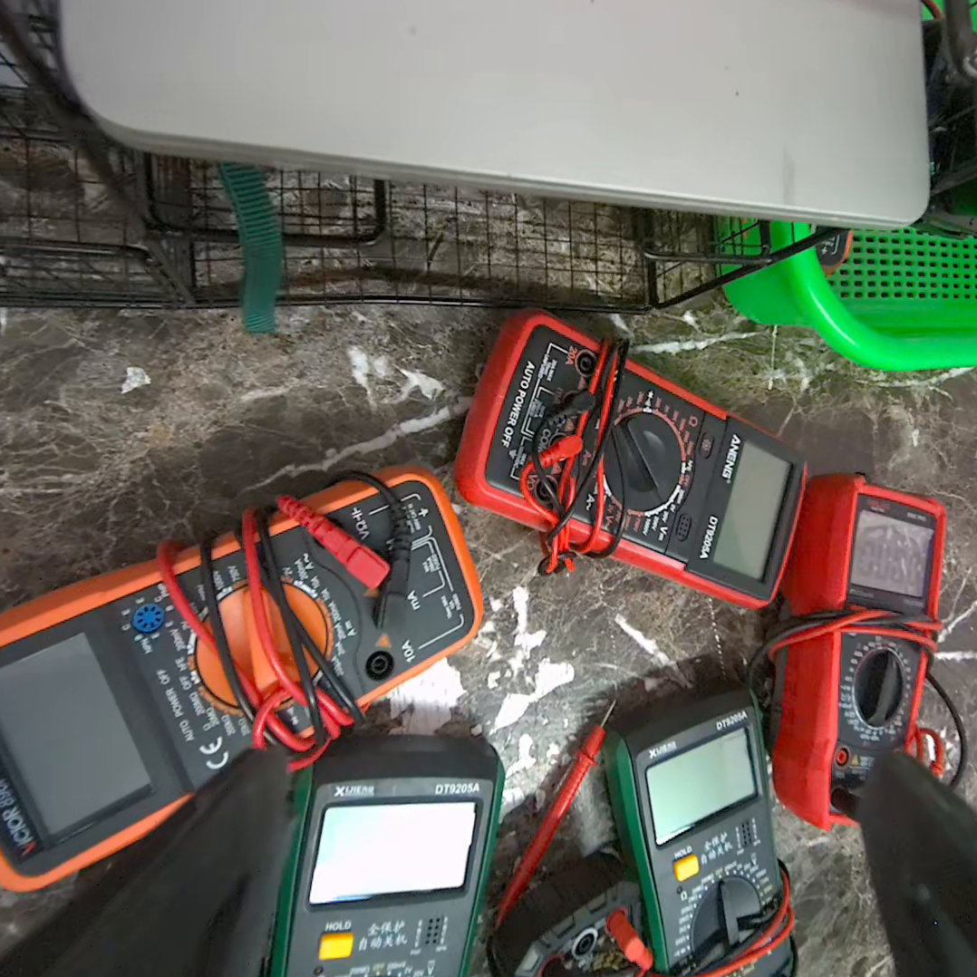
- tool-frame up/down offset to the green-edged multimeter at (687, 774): down 19.2 cm
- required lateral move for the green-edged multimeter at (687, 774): right
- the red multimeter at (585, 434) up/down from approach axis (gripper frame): down 3.3 cm
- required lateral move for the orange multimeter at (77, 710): left
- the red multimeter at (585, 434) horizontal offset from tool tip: right 0.5 cm
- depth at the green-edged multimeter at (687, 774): 30.7 cm
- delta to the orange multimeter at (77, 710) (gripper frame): left 16.0 cm, down 7.4 cm, forward 7.6 cm
